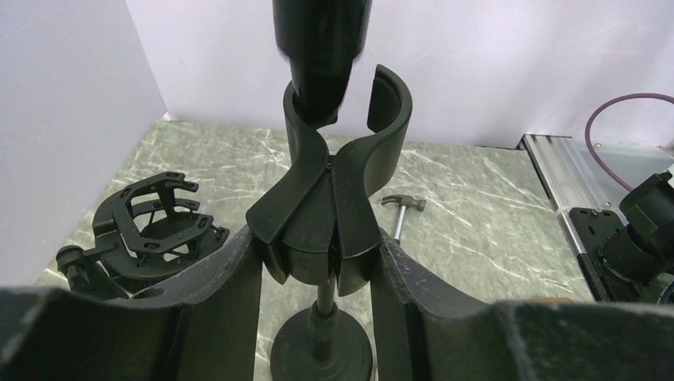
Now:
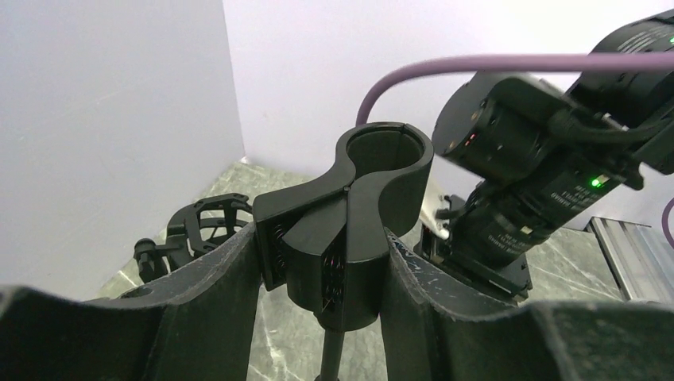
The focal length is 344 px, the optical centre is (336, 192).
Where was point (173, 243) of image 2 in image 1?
[105, 243]
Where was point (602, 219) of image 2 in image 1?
[532, 135]
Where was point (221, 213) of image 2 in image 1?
[155, 196]
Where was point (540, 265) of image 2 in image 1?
[483, 188]
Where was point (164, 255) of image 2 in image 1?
[97, 260]
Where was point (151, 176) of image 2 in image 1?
[56, 155]
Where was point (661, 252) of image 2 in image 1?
[580, 159]
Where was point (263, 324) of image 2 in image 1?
hidden
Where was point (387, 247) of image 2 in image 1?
on the gripper
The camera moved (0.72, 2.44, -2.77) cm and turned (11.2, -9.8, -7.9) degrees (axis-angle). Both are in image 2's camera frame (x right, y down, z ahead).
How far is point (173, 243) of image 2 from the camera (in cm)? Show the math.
In image 1: (105, 243)
Lens distortion: small
Without the rotation = (105, 243) rotated by (-11.2, 9.8, 7.9) degrees = (167, 279)
Disparity in y = 279 − 243 = 36 px
Pixels from centre = 279 − 192 = 87 px
Depth = (focal length × move down − pixels from centre × move ahead) ÷ disparity = (344 × 2.44 − 87 × (-2.77)) ÷ 36 = (839.36 − (-240.99)) ÷ 36 = 1080.35 ÷ 36 = 30.0 cm
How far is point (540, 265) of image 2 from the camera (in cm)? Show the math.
In image 1: (483, 188)
Lens distortion: small
Without the rotation = (483, 188) rotated by (-11.2, 9.8, 7.9) degrees = (558, 286)
Disparity in y = 286 − 265 = 21 px
Pixels from centre = 286 − 192 = 94 px
Depth = (focal length × move down − pixels from centre × move ahead) ÷ disparity = (344 × 2.44 − 94 × (-2.77)) ÷ 21 = (839.36 − (-260.38)) ÷ 21 = 1099.74 ÷ 21 = 52.4 cm
